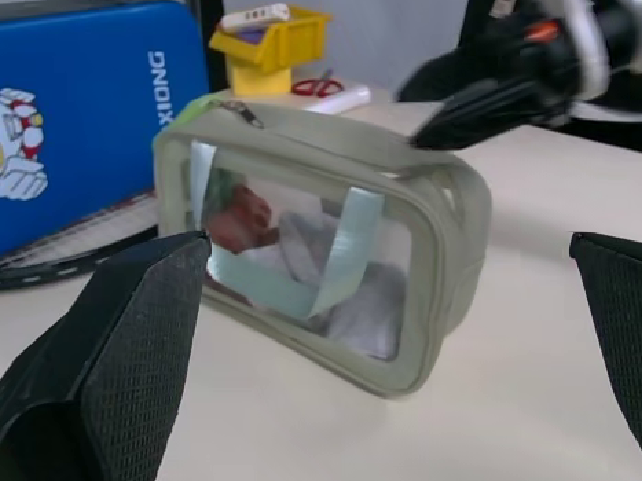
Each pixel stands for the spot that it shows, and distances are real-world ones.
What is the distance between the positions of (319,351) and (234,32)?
64.2 centimetres

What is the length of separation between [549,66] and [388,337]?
0.194m

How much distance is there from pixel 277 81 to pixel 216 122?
521mm

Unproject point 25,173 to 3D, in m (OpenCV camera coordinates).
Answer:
(-0.259, -0.059, 0.480)

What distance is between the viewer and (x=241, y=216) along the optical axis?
438mm

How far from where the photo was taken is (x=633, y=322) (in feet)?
0.262

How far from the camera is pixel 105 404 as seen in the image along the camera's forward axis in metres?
0.064

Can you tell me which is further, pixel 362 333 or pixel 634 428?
pixel 362 333

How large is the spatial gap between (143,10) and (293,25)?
36.9cm

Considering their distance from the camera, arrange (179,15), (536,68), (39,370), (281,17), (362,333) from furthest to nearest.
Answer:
1. (281,17)
2. (179,15)
3. (362,333)
4. (536,68)
5. (39,370)

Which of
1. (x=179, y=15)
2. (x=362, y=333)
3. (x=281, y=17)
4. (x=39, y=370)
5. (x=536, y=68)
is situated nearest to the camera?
(x=39, y=370)

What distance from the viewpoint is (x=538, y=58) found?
0.947 feet

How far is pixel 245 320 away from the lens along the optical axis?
1.443 feet

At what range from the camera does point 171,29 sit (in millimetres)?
552

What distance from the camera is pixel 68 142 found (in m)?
0.501

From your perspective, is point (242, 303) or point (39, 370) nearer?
point (39, 370)

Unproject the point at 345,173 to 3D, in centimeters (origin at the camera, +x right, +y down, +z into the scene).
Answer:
(1.5, -4.2, 33.6)

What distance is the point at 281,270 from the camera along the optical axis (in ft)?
1.328

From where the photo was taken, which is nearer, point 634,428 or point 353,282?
point 634,428

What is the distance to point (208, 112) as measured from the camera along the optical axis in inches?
16.48

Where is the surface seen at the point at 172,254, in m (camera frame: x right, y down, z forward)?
(-0.023, 0.002, 0.085)

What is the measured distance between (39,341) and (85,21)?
49.6 cm

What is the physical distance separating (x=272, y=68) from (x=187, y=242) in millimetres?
823
